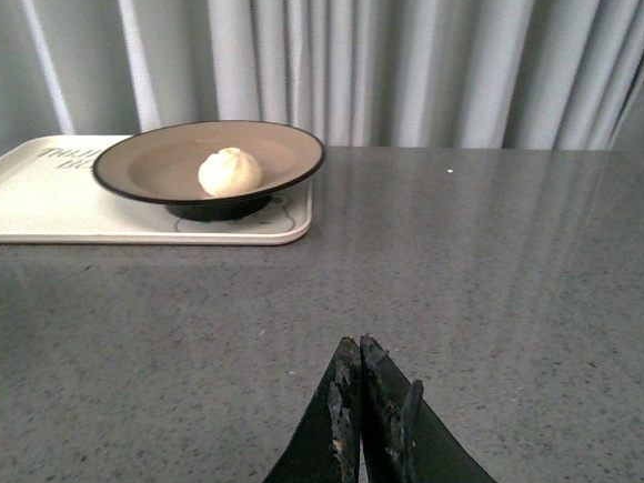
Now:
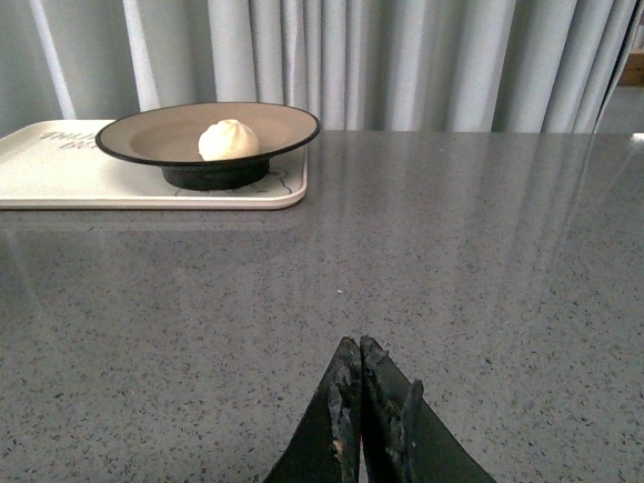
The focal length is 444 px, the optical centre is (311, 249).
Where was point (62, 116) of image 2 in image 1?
[60, 129]
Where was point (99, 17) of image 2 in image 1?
[98, 31]
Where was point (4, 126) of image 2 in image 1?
[3, 141]
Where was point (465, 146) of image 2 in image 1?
[474, 165]
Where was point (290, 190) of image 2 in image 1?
[293, 222]
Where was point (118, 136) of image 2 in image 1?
[116, 163]
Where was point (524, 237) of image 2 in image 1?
[537, 279]
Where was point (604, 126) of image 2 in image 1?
[620, 140]
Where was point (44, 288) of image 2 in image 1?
[38, 342]
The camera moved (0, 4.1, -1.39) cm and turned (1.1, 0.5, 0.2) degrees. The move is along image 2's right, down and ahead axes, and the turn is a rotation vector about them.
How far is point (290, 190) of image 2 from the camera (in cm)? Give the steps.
Same point in image 1: (293, 222)
Lens distortion: small
With the camera's turn undone = (293, 222) rotated by (-1.1, -0.5, -0.2) degrees = (289, 231)
Disparity in y = 231 - 190 = 41 px
Pixels from centre = 231 - 249 = -18 px
Depth = (focal length * move down - pixels from centre * move ahead) / disparity = (444 * 4.1 - (-18) * (-1.39)) / 41 = (1820.4 - 25.02) / 41 = 1795.38 / 41 = 43.8 cm
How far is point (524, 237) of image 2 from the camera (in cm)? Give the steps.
Same point in image 1: (537, 279)
Lens distortion: small
With the camera's turn undone = (537, 279) rotated by (-1.1, -0.5, -0.2) degrees = (533, 287)
Disparity in y = 287 - 237 = 50 px
Pixels from centre = 287 - 249 = 38 px
Depth = (focal length * move down - pixels from centre * move ahead) / disparity = (444 * 4.1 - 38 * (-1.39)) / 50 = (1820.4 - (-52.82)) / 50 = 1873.22 / 50 = 37.5 cm
